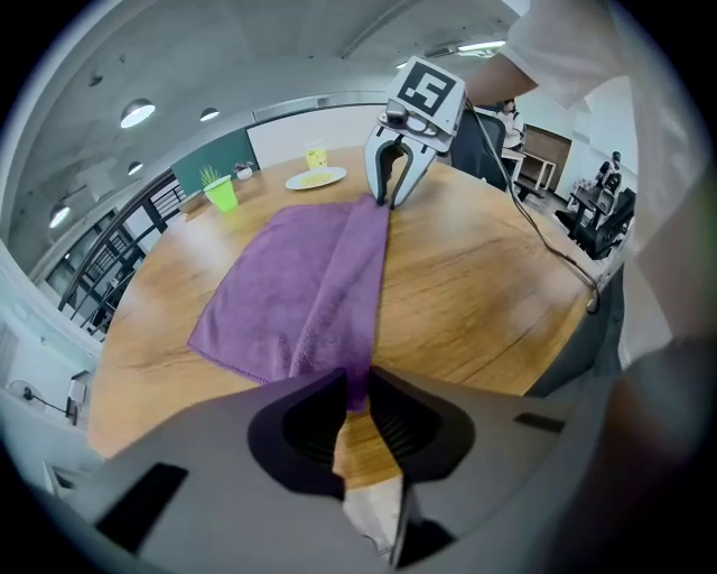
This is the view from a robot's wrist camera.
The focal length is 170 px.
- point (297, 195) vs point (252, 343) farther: point (297, 195)
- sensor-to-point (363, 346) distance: 0.122 m
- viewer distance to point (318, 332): 0.129 m
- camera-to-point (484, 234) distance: 0.195 m
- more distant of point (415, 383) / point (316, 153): point (316, 153)
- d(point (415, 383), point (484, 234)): 0.225 m
